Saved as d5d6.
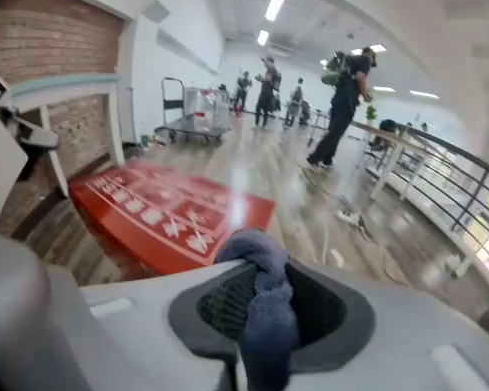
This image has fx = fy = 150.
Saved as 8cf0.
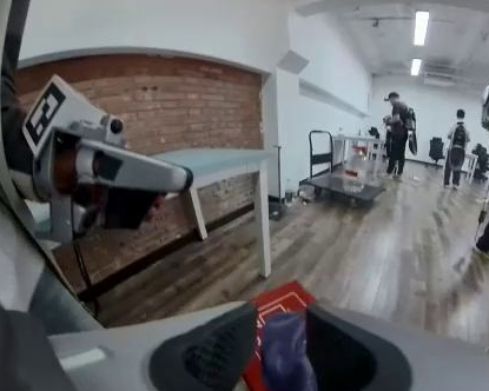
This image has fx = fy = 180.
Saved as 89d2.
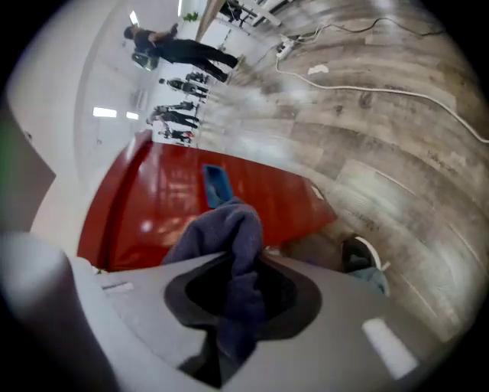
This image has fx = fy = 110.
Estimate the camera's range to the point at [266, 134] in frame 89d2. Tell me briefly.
About 2 feet from the camera.
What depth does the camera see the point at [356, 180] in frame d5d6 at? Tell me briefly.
6 feet.
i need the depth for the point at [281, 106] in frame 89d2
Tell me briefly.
I'd estimate 2 feet.
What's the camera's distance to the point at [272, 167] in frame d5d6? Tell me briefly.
Around 6 feet.
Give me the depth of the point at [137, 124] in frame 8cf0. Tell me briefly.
Maybe 4 feet.
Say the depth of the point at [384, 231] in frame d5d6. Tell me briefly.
Approximately 3 feet.
